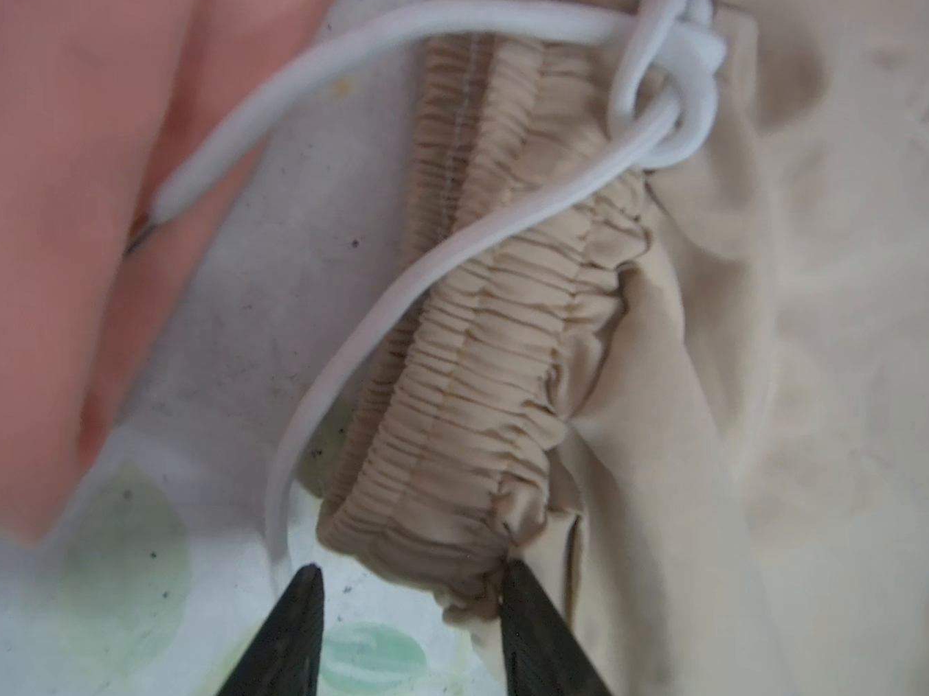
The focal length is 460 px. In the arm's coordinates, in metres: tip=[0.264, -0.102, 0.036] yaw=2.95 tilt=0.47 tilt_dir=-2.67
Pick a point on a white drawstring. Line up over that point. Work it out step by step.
White drawstring: pixel (667, 35)
Spot straight below the gripper: (411, 598)
Offset right in the image ≈ 0.043 m
Offset up in the image ≈ 0.100 m
Image right, in the arm's axes = (cos(yaw), sin(yaw)) = (cos(2.95), sin(2.95)) = (-0.982, 0.190)
Image up, in the arm's axes = (-sin(yaw), cos(yaw)) = (-0.190, -0.982)
Move = offset right × image right + offset up × image up = 0.043 × (-0.982, 0.190) + 0.100 × (-0.190, -0.982) = (-0.061, -0.090) m
Target = tip + move = (0.264, -0.102) + (-0.061, -0.090) = (0.203, -0.192) m
Length of the move = √((-0.061)² + (-0.090)²) = 0.109 m
Lined up before moving (within 0.02 m)? 0.109 ≥ 0.02, so no
